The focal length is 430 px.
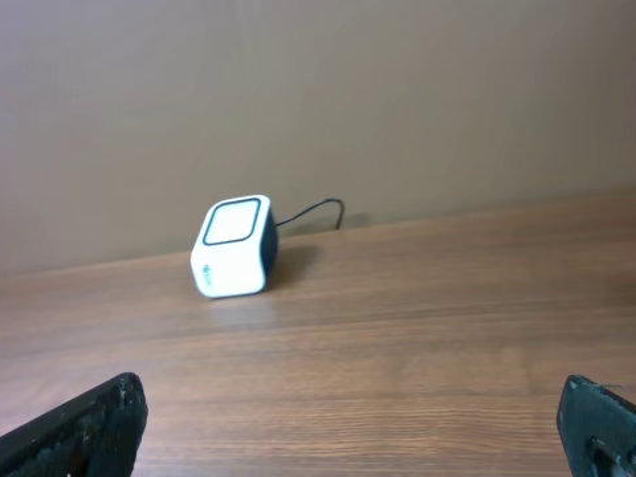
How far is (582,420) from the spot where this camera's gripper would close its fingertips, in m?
0.047

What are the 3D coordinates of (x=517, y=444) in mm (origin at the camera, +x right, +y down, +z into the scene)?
(131, 136, 271)

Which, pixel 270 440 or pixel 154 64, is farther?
pixel 154 64

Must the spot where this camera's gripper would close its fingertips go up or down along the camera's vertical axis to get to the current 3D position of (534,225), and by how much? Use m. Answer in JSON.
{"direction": "up", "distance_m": 0.050}

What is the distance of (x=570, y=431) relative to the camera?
0.086 metres

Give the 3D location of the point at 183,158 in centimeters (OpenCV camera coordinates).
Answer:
(-20.3, -12.2, 67.0)

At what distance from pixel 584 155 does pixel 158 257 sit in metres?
0.661

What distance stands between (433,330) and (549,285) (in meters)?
0.128

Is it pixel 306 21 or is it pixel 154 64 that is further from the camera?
pixel 154 64

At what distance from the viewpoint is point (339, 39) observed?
550 millimetres

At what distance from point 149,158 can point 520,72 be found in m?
0.545

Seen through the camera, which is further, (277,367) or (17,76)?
(17,76)

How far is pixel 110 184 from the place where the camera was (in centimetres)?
71.4

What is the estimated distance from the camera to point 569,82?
0.516 meters

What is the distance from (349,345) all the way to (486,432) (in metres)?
0.153

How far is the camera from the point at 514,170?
57.7 centimetres

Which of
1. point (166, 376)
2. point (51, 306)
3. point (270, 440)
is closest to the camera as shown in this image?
point (270, 440)

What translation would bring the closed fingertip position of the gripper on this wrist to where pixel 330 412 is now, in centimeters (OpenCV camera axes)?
(0.3, 10.3, 24.4)

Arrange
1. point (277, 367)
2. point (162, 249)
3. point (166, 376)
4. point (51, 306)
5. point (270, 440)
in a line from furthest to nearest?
point (162, 249) > point (51, 306) > point (166, 376) > point (277, 367) > point (270, 440)

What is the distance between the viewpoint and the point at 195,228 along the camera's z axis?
72.2cm

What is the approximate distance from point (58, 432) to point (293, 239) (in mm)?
595

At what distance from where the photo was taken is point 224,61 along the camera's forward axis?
0.592 metres

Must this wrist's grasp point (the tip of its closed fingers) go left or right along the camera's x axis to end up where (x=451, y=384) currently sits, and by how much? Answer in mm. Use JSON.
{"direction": "right", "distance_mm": 97}

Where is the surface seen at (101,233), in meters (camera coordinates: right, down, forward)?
(-0.367, -0.008, 0.760)

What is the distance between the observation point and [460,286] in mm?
443

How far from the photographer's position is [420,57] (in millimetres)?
540

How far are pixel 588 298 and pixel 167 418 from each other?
39.2cm
